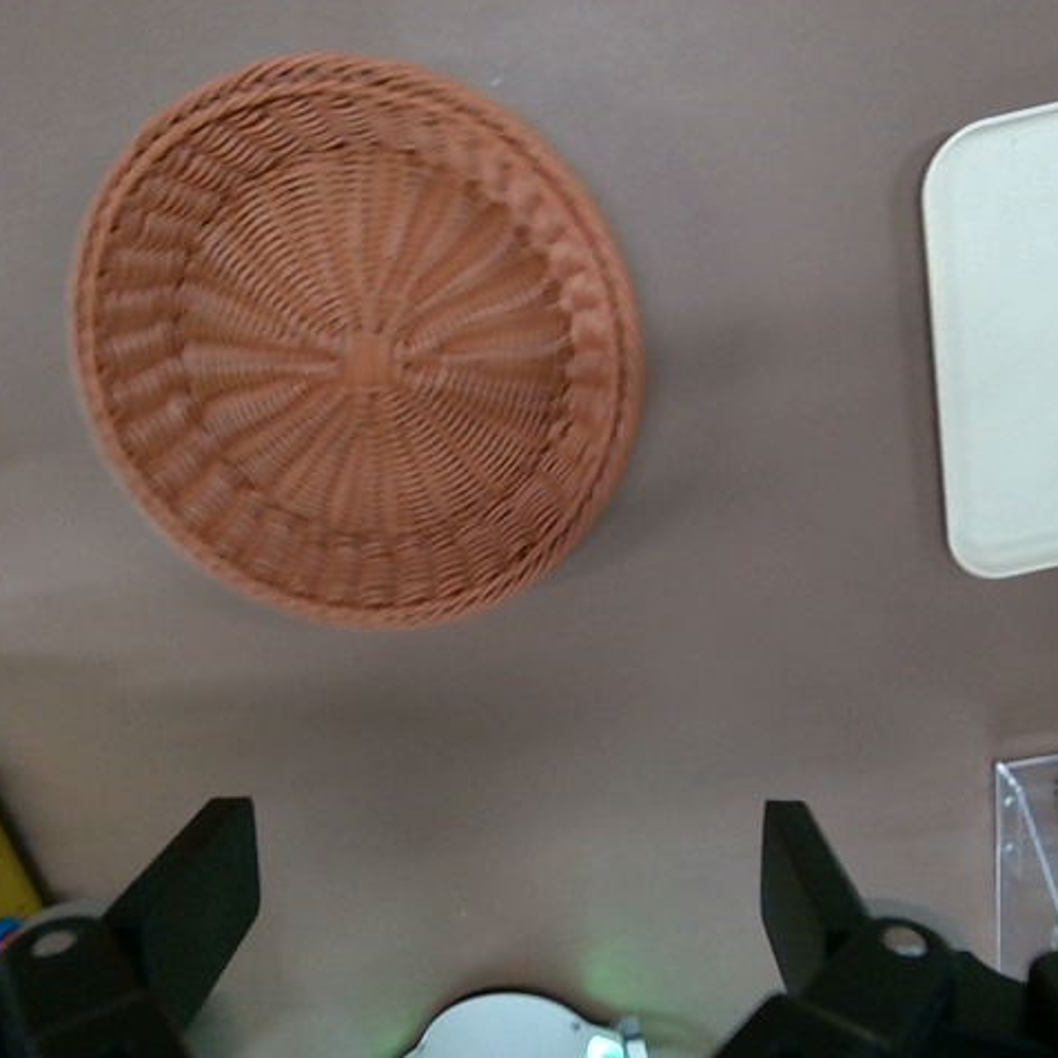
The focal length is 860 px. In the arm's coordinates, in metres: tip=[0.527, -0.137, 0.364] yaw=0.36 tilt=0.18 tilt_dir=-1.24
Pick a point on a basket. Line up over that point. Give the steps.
Basket: pixel (355, 324)
Going straight down, the gripper lands at: (557, 422)
Error right in the image ≈ -0.110 m
Error up in the image ≈ 0.055 m
Image right, in the arm's axes = (cos(yaw), sin(yaw)) = (cos(0.36), sin(0.36)) = (0.936, 0.352)
Image up, in the arm's axes = (-sin(yaw), cos(yaw)) = (-0.352, 0.936)
Move = error right × image right + error up × image up = -0.110 × (0.936, 0.352) + 0.055 × (-0.352, 0.936) = (-0.122, 0.013) m
Goal = tip + move = (0.527, -0.137) + (-0.122, 0.013) = (0.405, -0.124) m
Length of the move = √((-0.122)² + 0.013²) = 0.123 m
Lined up before the move (within 0.02 m)? 0.123 ≥ 0.02, so no
